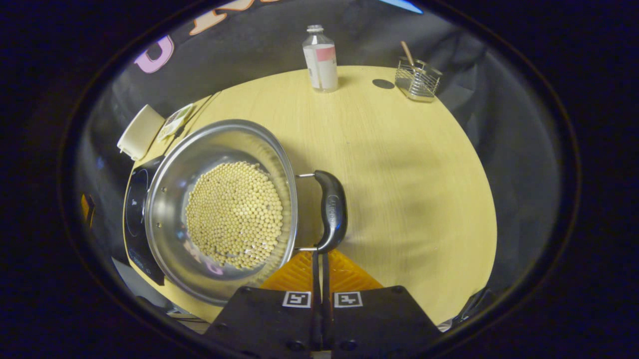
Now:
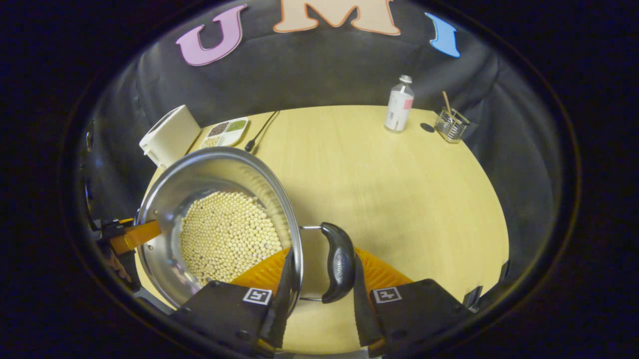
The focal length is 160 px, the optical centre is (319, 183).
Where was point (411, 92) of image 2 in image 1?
[328, 41]
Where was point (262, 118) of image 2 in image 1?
[202, 102]
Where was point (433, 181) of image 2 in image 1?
[353, 153]
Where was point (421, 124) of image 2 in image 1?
[374, 81]
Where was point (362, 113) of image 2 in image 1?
[296, 78]
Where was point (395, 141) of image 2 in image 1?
[317, 102]
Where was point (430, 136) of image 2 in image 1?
[381, 94]
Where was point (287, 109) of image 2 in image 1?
[227, 88]
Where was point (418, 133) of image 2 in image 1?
[362, 91]
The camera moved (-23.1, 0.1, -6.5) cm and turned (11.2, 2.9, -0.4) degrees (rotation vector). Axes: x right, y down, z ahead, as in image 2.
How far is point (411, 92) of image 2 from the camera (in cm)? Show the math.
Same point in image 1: (328, 41)
Lens distortion: too large to triangulate
Estimated depth ≈ 29.8 cm
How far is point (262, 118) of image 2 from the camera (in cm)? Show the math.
Same point in image 1: (202, 102)
Lens distortion: too large to triangulate
Estimated depth ≈ 49.3 cm
